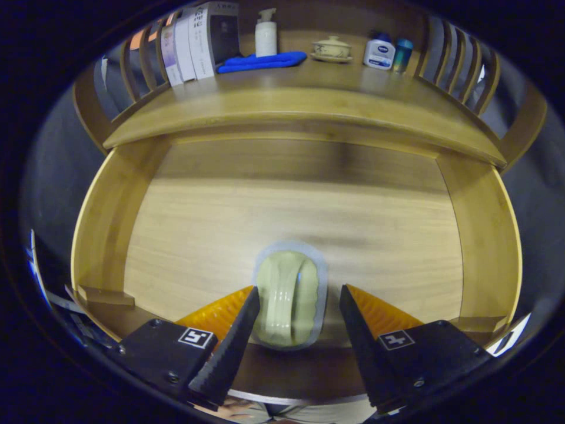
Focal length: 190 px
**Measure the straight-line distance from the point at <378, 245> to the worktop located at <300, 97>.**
19.6 cm.

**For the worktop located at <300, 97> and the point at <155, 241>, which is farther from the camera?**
The point at <155, 241>.

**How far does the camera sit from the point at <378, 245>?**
19.1 cm.

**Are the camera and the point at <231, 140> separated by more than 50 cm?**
No.

